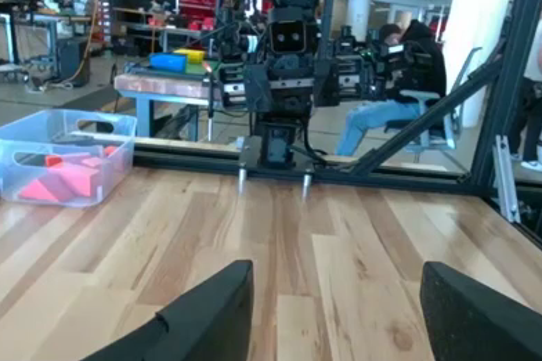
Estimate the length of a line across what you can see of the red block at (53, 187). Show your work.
True span ≈ 5.2 cm
Endpoints: (27, 185), (71, 189)
Apparent span = √((71 - 27)² + (189 - 185)²) = 44 px
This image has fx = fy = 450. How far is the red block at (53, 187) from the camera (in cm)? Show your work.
Distance = focal length · true span / apparent span = 450 · 5.2 / 44 = 53.2 cm
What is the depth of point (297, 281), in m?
0.464
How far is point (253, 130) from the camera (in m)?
0.772
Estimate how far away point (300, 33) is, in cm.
61.1
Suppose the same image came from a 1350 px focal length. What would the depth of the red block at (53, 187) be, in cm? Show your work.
Distance = focal length · true span / apparent span = 1350 · 5.2 / 44 = 159.5 cm
